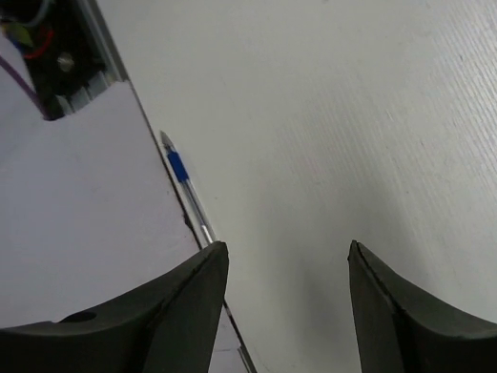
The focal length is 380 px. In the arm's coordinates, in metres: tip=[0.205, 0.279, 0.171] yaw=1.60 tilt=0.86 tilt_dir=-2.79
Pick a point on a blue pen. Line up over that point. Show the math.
Blue pen: at (181, 175)
Where the gripper would land: (364, 214)
Gap right in the image: about -0.173 m
Gap up in the image: about 0.031 m
Image right, in the arm's axes = (cos(yaw), sin(yaw)) = (cos(1.60), sin(1.60)) = (-0.029, 1.000)
Image up, in the arm's axes = (-sin(yaw), cos(yaw)) = (-1.000, -0.029)
Move = gap right * image right + gap up * image up = -0.173 * (-0.029, 1.000) + 0.031 * (-1.000, -0.029) = (-0.026, -0.174) m
Goal = tip + move = (0.205, 0.279) + (-0.026, -0.174) = (0.179, 0.105) m
Length of the move = sqrt((-0.026)^2 + (-0.174)^2) = 0.176 m
Lined up before the move (within 0.02 m)? 0.176 >= 0.02, so no
